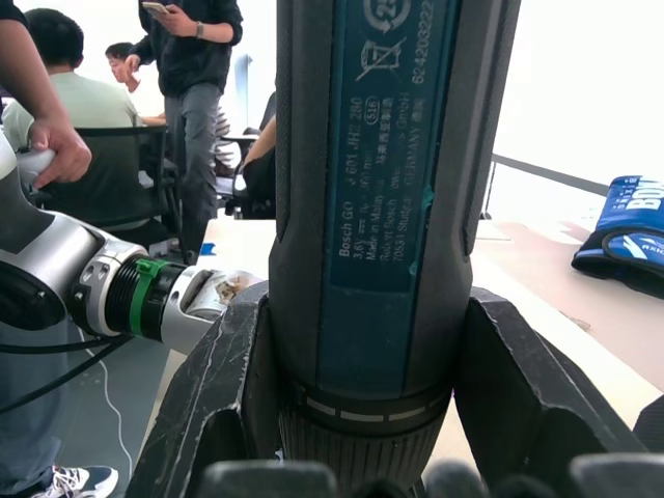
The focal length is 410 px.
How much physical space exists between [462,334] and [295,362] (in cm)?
3.2

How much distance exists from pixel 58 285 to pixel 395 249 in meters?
0.268

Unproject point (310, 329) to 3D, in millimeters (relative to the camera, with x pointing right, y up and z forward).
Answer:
(-4, -14, 70)

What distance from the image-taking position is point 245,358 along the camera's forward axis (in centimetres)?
6.2

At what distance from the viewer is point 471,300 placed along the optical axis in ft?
0.252

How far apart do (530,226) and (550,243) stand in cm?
8.6

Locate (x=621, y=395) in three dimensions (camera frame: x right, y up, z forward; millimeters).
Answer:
(221, -114, 312)

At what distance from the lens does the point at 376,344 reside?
0.068m

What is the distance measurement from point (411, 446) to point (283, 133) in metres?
0.062

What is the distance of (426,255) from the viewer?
0.063m

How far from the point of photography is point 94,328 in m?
0.274

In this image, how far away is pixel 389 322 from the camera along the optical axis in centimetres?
6.7

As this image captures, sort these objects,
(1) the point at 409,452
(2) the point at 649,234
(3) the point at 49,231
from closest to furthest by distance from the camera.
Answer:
(1) the point at 409,452 → (3) the point at 49,231 → (2) the point at 649,234

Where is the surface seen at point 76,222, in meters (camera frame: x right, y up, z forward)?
(-0.177, 0.017, 0.278)

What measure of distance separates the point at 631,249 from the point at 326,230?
0.589 m

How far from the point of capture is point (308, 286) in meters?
0.067

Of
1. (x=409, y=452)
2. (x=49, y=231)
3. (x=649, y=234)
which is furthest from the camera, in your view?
(x=649, y=234)

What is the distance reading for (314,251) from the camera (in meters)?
0.065

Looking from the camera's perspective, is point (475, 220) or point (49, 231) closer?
point (475, 220)

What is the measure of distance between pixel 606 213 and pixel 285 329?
69.3 cm

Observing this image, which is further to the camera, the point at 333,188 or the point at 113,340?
the point at 113,340

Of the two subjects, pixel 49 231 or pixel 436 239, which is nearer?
pixel 436 239

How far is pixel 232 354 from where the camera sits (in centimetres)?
6.4
